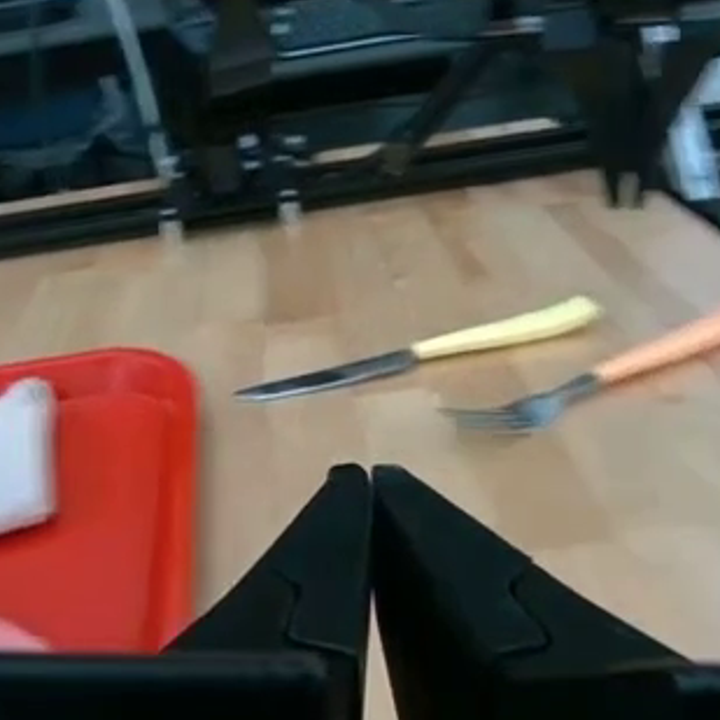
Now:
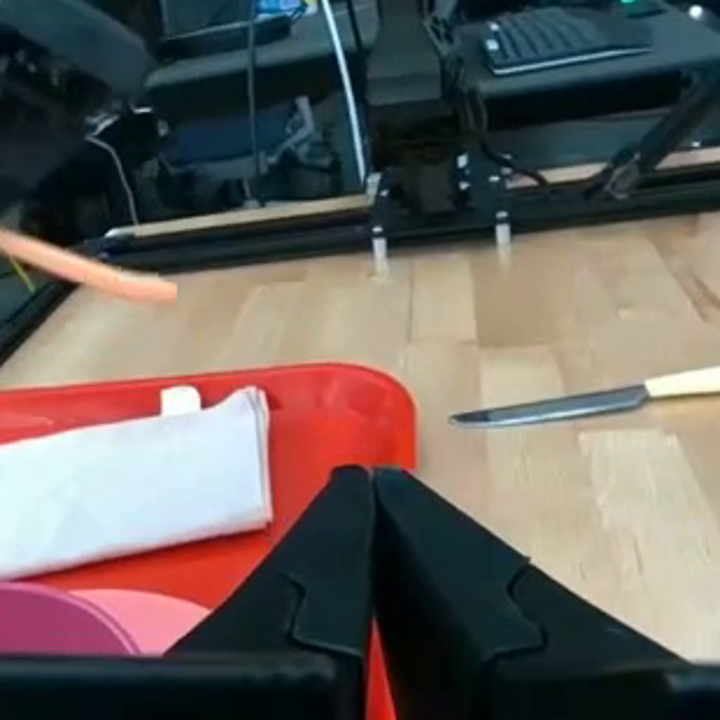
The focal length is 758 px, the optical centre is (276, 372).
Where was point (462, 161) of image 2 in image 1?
[246, 142]
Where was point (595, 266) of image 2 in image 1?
[373, 240]
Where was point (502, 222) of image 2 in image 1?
[288, 201]
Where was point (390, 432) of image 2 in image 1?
[175, 412]
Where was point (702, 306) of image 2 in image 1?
[465, 272]
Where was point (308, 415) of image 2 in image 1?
[95, 403]
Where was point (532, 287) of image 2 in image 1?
[315, 263]
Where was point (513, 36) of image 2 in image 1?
[302, 20]
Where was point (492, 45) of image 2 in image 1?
[281, 29]
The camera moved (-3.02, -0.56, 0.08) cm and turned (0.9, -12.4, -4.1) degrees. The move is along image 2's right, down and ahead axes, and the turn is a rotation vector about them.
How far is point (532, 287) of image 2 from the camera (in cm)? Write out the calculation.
Same point in image 1: (315, 263)
Lens distortion: small
Corrected for the turn = (315, 263) rotated by (-0.9, 12.4, 4.1) degrees = (491, 281)
Parallax in x = 491 - 532 = -41 px
Pixels from centre = 491 - 276 = 215 px
Depth = (focal length * move right - pixels from centre * move ahead) / parallax = (758 * (-3.02) - 215 * 0.08) / (-41) = (-2289.16 - 17.2) / (-41) = -2306.36 / (-41) = 56.3 cm
